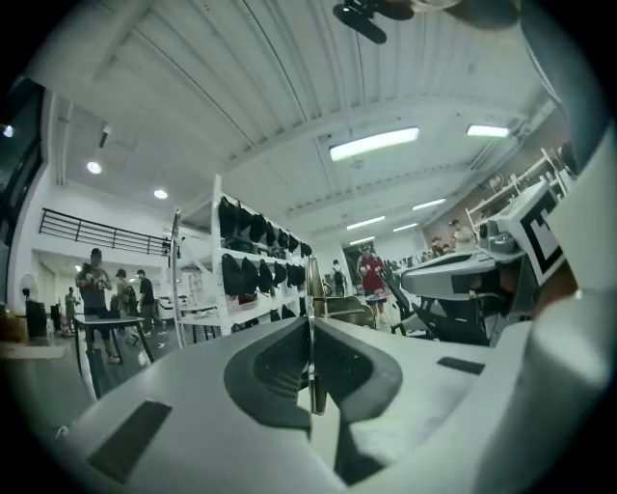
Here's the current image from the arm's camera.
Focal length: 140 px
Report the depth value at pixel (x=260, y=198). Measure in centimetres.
~273.8 centimetres.
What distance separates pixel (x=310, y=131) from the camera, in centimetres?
~140.1 centimetres.
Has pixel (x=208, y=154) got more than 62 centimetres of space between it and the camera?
Yes.
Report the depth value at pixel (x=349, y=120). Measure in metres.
~1.307 metres.
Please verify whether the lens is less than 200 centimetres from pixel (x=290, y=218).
No.
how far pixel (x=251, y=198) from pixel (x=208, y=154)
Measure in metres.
~1.102 metres.
